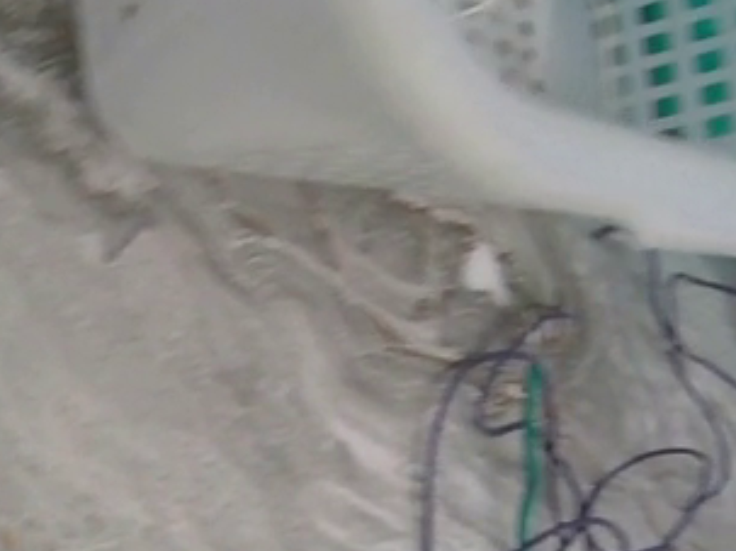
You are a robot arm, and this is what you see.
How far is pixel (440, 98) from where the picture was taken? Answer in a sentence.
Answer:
It's 4.3 inches away.
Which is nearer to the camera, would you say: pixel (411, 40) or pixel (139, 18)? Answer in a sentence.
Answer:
Pixel (411, 40) is nearer.
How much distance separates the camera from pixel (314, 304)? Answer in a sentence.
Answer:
Pixel (314, 304) sits about 9.4 inches away.
